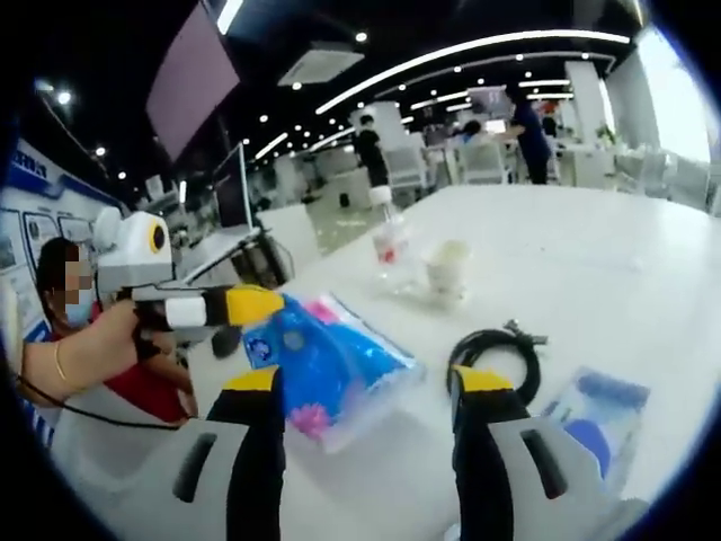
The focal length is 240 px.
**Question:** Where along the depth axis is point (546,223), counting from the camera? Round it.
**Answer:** The camera is 0.5m from point (546,223).

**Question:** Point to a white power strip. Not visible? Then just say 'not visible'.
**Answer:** not visible

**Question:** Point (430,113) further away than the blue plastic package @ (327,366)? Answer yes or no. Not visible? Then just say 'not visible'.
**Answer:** yes

